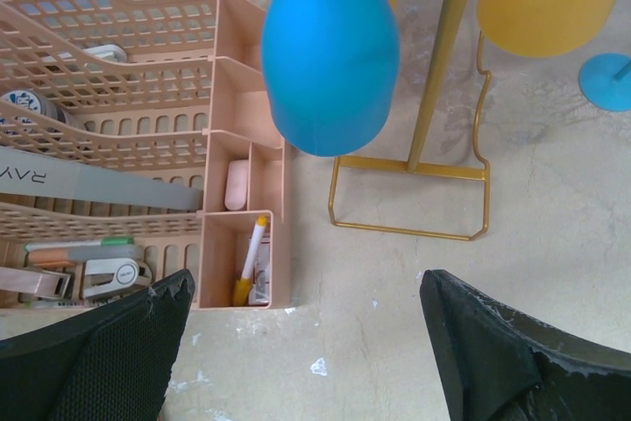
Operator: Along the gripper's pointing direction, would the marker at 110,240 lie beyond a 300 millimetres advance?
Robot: No.
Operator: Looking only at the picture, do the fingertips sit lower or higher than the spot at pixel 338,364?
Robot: Higher.
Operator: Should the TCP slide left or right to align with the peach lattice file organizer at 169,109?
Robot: Left.
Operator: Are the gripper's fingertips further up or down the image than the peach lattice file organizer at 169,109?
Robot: Down.
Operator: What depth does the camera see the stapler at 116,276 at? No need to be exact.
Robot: ~381 millimetres.
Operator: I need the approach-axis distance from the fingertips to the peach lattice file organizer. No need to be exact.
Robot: ~321 millimetres.
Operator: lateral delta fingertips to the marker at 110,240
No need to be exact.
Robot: Left: 233 millimetres.
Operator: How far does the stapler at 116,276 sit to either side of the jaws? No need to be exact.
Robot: Left: 214 millimetres.
